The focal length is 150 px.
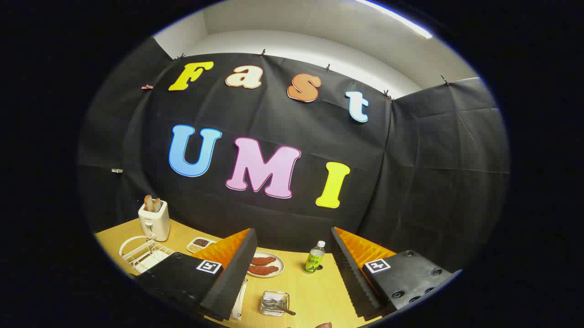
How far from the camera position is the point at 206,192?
68.1 cm

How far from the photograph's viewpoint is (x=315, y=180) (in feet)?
2.62

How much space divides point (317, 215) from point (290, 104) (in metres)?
0.73

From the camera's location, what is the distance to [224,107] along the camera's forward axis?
27.24 inches

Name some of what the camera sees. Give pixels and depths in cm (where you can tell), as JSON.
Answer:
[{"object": "round white plate", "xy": [266, 264], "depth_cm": 50.1}, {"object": "yellow wooden table", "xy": [315, 296]}, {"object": "metal spoon", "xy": [275, 303]}, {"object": "green-labelled plastic bottle", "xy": [315, 258], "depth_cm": 47.1}]

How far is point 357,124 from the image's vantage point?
85.2 centimetres

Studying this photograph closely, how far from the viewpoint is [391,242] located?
2.170ft

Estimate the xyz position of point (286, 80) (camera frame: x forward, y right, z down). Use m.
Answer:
(0.762, -0.055, -0.631)

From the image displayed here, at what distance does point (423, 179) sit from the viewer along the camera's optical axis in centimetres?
62.9

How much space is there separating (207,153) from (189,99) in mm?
438

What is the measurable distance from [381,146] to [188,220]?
1336mm

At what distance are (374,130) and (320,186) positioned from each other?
1.859 feet

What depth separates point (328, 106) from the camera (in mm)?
813

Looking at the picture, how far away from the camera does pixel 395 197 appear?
0.77 metres

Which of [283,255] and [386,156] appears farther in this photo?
[386,156]

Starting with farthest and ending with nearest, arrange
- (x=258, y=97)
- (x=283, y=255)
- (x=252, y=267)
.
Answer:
(x=258, y=97) → (x=283, y=255) → (x=252, y=267)

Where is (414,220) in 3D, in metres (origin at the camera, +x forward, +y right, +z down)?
(0.597, 0.676, 0.328)

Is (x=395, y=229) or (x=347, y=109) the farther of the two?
(x=347, y=109)
